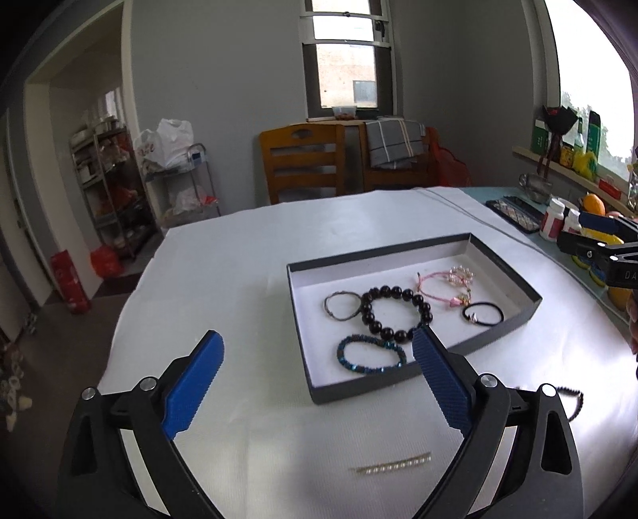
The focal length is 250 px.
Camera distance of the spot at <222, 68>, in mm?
Close to 836 mm.
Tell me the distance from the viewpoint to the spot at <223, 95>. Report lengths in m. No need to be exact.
The spot at <223, 95> sits about 0.92 m away.
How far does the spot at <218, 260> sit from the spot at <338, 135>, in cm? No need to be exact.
I get 93 cm.
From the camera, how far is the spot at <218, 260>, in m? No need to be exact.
0.40 m.
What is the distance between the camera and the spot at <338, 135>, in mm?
1050 mm, roughly.
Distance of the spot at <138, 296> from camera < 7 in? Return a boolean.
false
